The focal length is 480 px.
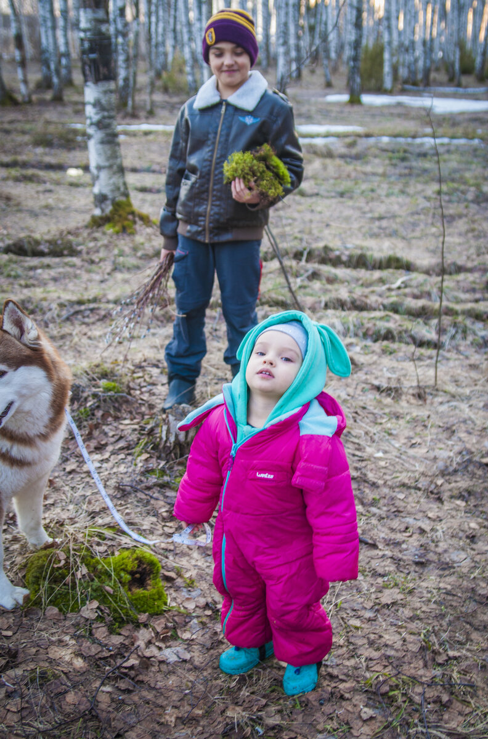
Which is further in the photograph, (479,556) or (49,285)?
(49,285)

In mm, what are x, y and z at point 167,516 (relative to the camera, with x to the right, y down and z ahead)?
(-501, 967, 3154)

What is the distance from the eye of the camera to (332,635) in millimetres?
2305

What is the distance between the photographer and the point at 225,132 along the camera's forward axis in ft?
10.5

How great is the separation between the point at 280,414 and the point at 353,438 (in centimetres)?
225

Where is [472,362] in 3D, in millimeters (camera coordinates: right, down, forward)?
(2432, -75, 5094)

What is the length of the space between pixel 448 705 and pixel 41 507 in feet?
7.35

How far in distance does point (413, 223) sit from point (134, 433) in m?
7.04

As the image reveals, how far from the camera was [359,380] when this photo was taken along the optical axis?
15.5 ft

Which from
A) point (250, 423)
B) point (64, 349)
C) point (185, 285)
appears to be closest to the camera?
point (250, 423)

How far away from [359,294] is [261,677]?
4727 millimetres

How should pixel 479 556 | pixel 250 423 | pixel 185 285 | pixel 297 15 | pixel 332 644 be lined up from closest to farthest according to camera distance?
pixel 250 423, pixel 332 644, pixel 479 556, pixel 185 285, pixel 297 15

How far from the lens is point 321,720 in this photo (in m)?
2.08

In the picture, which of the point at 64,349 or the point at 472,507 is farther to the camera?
the point at 64,349

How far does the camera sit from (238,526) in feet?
6.48

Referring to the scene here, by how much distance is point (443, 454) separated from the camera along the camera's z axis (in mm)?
3834

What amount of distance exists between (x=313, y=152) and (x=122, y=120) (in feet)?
30.1

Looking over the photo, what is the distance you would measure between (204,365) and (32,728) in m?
3.11

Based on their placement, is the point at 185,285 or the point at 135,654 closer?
the point at 135,654

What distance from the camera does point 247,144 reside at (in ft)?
10.4

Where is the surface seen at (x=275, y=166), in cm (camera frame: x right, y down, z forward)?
(21, -132, 311)

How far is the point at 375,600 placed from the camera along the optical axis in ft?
8.78

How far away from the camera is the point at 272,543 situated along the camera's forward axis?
1953 mm
